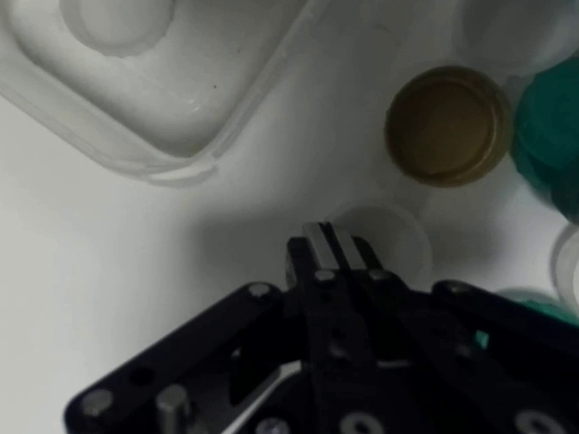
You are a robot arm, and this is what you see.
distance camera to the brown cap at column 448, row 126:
15.9 cm.
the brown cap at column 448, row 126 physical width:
4.1 cm.
